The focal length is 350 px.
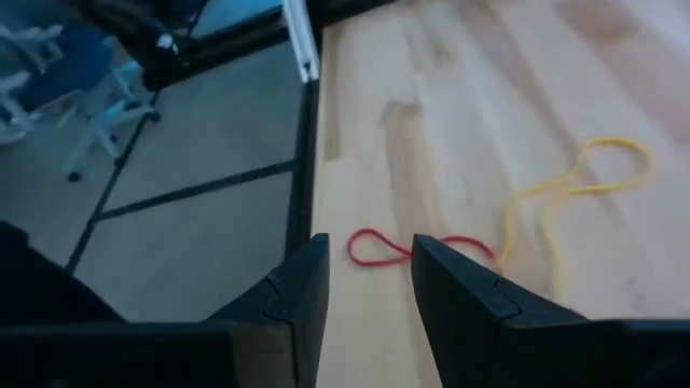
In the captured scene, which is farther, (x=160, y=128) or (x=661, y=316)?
(x=160, y=128)

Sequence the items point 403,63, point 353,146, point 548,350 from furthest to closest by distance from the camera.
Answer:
point 403,63 → point 353,146 → point 548,350

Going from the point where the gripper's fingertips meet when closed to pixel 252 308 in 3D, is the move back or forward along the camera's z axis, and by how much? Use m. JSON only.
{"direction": "back", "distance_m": 0.047}

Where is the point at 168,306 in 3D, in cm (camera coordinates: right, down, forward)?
(-63.6, 41.3, 126.8)

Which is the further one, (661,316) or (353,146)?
(353,146)

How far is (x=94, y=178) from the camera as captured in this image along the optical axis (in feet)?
6.744

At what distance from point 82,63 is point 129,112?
38.0 cm

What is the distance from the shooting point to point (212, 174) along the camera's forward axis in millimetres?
1673

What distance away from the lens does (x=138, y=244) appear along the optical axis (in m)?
1.552

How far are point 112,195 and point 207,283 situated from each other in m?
1.013

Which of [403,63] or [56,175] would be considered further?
[56,175]

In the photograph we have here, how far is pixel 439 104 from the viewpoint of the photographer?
0.959ft

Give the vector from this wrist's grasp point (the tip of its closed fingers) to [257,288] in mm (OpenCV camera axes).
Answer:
(-28, 1, -39)

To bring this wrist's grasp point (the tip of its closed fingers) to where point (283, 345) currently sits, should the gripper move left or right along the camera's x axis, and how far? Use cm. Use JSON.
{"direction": "left", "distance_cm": 2.0}

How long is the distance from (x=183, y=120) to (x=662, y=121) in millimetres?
2274

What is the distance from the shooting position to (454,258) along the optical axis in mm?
88

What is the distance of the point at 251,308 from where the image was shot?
6.2 cm

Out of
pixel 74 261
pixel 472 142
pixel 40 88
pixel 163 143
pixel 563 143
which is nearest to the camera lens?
pixel 563 143

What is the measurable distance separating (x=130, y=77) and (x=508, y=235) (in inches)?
121.04

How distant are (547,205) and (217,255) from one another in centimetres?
130.8

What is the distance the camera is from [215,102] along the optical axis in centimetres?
210.6

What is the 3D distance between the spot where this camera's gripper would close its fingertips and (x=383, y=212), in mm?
138

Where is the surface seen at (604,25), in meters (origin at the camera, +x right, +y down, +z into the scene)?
(0.211, -0.136, 0.282)

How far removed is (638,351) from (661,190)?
213 millimetres

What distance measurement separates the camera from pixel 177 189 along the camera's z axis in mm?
1702

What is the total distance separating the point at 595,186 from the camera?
0.206 m

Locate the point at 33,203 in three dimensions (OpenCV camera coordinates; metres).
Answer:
(-1.884, 0.064, 2.116)
